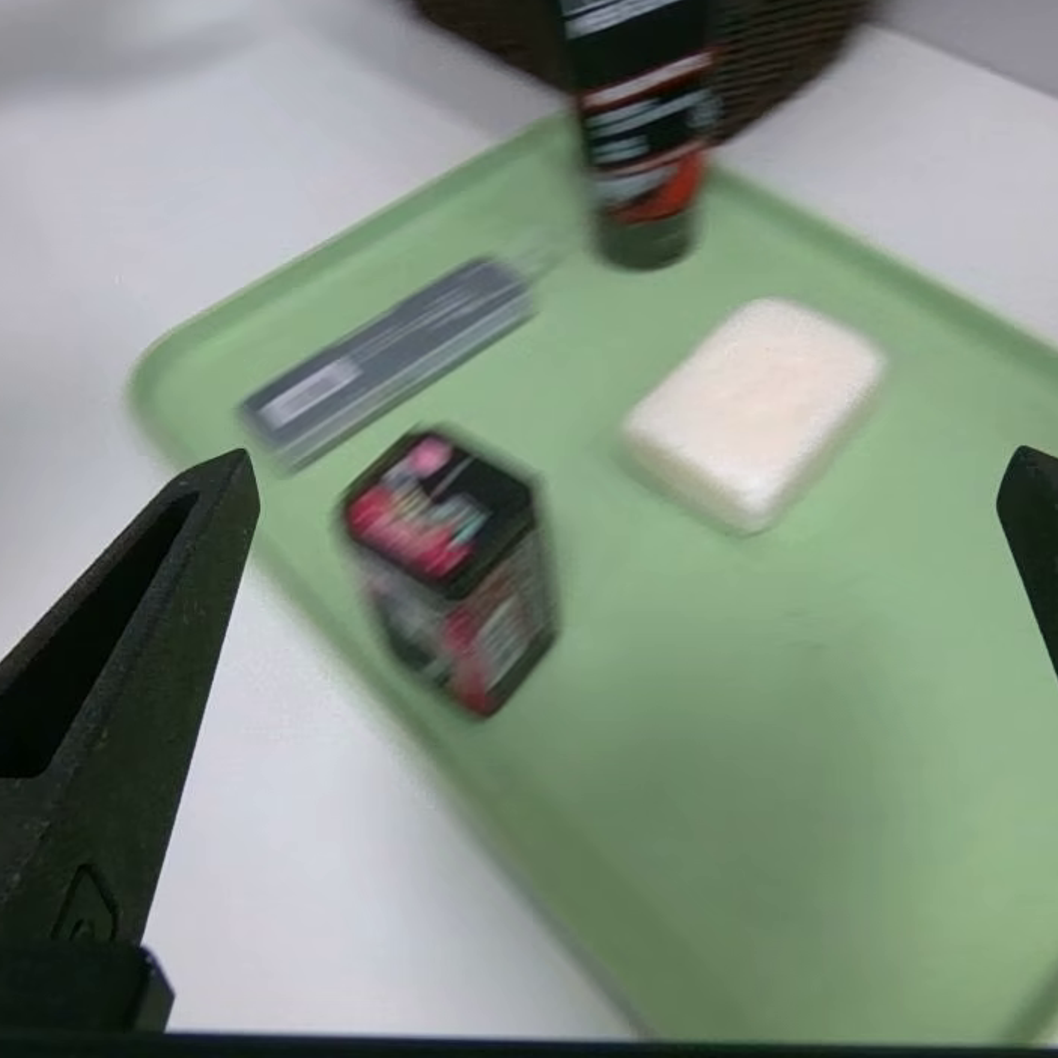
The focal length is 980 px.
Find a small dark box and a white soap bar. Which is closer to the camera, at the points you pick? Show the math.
Small dark box: pixel (450, 569), depth ≈ 24.1 cm
White soap bar: pixel (753, 410), depth ≈ 33.5 cm
Comparison: 24.1 < 33.5
Closer to the camera: small dark box
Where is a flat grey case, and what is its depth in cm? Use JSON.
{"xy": [390, 358], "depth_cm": 38.1}
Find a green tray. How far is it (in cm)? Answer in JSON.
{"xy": [866, 652], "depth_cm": 31.0}
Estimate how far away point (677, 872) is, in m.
0.270
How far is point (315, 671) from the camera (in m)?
0.315
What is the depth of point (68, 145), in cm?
51.6
